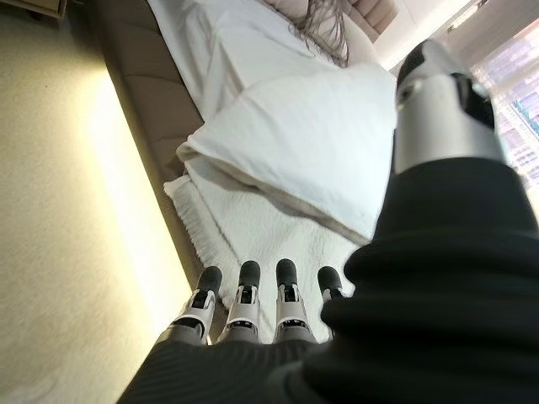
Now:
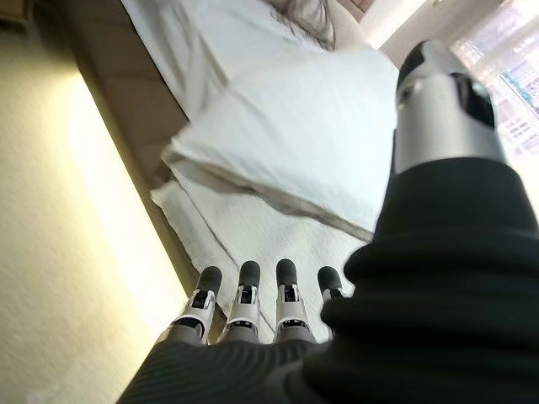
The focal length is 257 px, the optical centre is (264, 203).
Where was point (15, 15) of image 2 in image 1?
[50, 10]
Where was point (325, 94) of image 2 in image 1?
[333, 107]
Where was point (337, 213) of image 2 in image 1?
[334, 216]
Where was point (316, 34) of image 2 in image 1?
[330, 50]
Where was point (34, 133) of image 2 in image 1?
[58, 121]
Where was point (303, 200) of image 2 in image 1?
[304, 202]
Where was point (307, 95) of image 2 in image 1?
[316, 106]
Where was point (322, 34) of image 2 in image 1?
[336, 51]
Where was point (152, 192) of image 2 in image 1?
[164, 183]
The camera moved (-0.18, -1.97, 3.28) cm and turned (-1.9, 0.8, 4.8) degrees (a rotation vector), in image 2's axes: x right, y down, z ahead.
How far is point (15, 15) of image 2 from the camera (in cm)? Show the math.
Match in image 1: (50, 10)
Lens distortion: small
Without the rotation = (50, 10) rotated by (1.9, -0.8, -4.8) degrees = (22, 13)
Parallax in x = 22 - 15 = 7 px, too small to triangulate
Estimated depth: about 72.7 cm
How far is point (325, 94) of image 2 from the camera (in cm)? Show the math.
Match in image 1: (333, 107)
Lens distortion: small
Without the rotation = (333, 107) rotated by (1.9, -0.8, -4.8) degrees = (321, 92)
Parallax in x = 321 - 325 = -4 px, too small to triangulate
Estimated depth: about 60.8 cm
